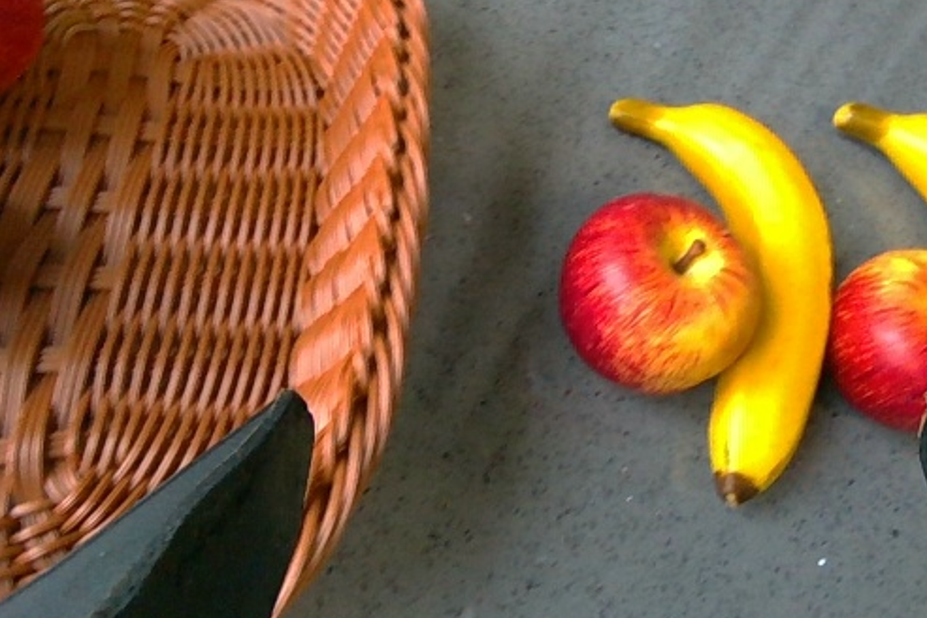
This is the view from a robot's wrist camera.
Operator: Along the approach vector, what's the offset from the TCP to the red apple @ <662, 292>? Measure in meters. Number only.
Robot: 0.134
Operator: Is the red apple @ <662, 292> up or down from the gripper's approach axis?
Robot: down
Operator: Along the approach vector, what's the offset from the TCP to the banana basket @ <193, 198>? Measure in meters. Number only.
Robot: 0.175
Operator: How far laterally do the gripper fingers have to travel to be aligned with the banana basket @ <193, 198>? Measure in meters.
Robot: left by 0.137
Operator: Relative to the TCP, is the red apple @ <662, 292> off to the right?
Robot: yes
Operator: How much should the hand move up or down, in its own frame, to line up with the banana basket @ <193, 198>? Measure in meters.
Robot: down by 0.049
